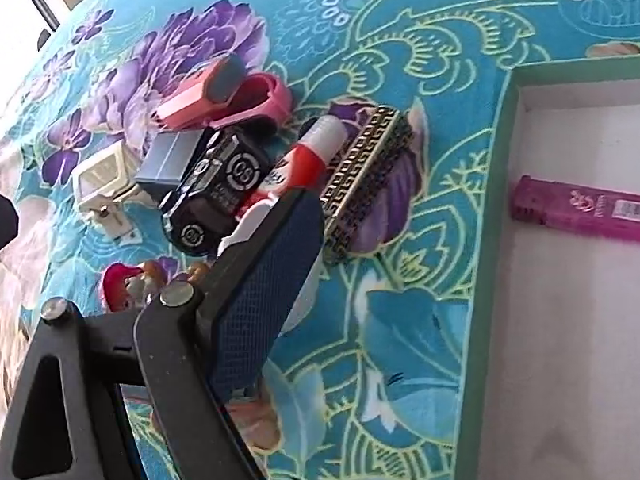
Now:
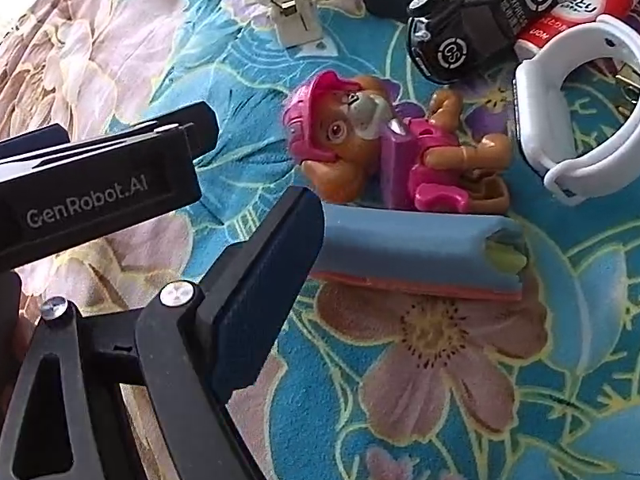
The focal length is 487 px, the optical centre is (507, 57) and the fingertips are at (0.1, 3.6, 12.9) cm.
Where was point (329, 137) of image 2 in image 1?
[123, 309]
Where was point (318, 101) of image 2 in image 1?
[110, 286]
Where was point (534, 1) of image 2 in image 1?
[240, 183]
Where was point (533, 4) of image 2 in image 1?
[239, 186]
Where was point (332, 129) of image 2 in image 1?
[124, 303]
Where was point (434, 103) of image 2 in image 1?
[190, 273]
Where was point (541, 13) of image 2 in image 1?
[249, 190]
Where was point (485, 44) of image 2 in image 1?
[214, 223]
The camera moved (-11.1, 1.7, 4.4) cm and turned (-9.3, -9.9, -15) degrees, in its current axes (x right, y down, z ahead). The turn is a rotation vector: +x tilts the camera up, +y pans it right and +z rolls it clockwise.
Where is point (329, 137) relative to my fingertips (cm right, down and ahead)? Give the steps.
In image 1: (123, 309)
Lens distortion: too large to triangulate
Estimated depth ~ 14.8 cm
Right of the camera ~ -5.7 cm
Down from the camera ~ 2.6 cm
From the fingertips = (right, down, depth) - fingertips = (-5.7, 2.6, 14.8) - (0.1, 3.6, 12.9) = (-5.8, -1.0, 1.9) cm
Between the fingers? no
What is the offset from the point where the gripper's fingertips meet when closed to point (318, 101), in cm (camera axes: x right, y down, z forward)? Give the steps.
In image 1: (110, 286)
Lens distortion: too large to triangulate
Estimated depth ~ 15.1 cm
Right of the camera ~ -6.2 cm
Down from the camera ~ 1.5 cm
From the fingertips = (right, down, depth) - fingertips = (-6.2, 1.5, 15.1) - (0.1, 3.6, 12.9) = (-6.3, -2.1, 2.2) cm
Between the fingers? no
